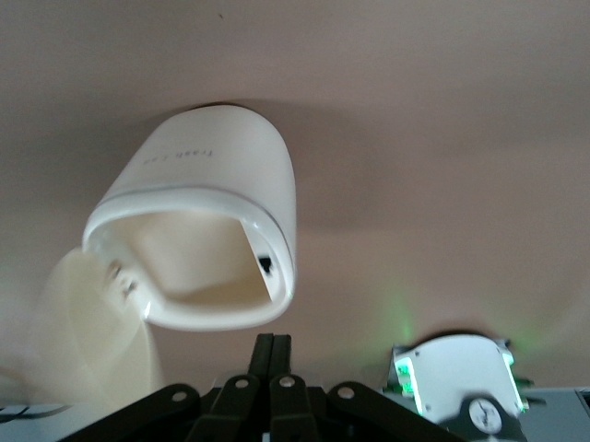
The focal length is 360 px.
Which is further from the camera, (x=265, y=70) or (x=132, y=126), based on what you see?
(x=132, y=126)

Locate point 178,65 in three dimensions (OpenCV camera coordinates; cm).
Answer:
(-9.4, -12.1, 27.4)

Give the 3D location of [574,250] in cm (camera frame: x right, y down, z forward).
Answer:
(32.9, 3.5, 42.0)

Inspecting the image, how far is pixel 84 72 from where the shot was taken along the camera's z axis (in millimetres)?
277

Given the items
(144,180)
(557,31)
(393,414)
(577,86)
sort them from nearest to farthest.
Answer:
(393,414), (144,180), (557,31), (577,86)

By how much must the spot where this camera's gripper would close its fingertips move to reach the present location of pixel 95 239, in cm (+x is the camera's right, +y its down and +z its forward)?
(-11.2, -4.2, 5.6)

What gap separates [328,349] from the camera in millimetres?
589

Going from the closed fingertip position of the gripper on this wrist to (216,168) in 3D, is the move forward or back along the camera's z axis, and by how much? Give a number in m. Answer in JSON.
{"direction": "forward", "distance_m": 0.058}

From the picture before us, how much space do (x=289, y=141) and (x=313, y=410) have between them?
10.01 inches

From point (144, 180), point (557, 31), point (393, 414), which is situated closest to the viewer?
point (393, 414)

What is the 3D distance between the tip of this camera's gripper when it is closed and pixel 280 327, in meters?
0.400

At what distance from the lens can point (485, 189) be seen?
1.169 feet

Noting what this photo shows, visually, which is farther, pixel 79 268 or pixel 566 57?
pixel 566 57

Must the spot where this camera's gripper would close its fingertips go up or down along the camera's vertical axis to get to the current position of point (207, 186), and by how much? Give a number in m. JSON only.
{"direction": "up", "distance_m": 0.073}

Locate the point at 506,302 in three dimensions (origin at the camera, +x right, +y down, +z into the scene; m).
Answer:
(0.290, 0.113, 0.493)

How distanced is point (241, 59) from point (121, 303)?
0.199 m

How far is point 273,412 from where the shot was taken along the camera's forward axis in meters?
0.092

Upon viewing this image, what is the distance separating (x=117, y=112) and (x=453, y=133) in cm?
29.2

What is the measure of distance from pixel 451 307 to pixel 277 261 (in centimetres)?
37.3

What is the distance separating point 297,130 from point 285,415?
10.23 inches

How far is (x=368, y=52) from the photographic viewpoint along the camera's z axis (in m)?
0.267

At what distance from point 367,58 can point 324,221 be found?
17.3 centimetres

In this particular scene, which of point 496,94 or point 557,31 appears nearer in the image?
point 557,31

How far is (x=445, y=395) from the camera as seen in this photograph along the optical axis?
501mm

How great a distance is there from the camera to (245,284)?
0.935 ft

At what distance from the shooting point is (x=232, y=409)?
95 millimetres

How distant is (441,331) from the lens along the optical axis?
55.0 cm
